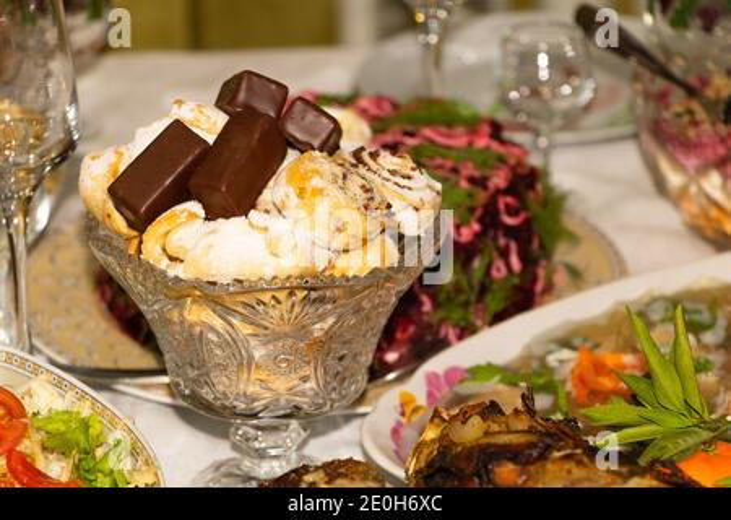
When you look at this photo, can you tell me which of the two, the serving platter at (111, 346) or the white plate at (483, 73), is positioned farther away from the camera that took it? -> white plate
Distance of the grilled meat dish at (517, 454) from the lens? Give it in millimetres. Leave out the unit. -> 801
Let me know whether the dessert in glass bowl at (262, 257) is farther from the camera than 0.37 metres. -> Yes
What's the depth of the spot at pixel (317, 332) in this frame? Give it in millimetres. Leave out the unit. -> 914
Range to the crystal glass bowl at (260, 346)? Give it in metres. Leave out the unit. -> 0.914
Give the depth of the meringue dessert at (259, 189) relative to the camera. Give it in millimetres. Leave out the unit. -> 919
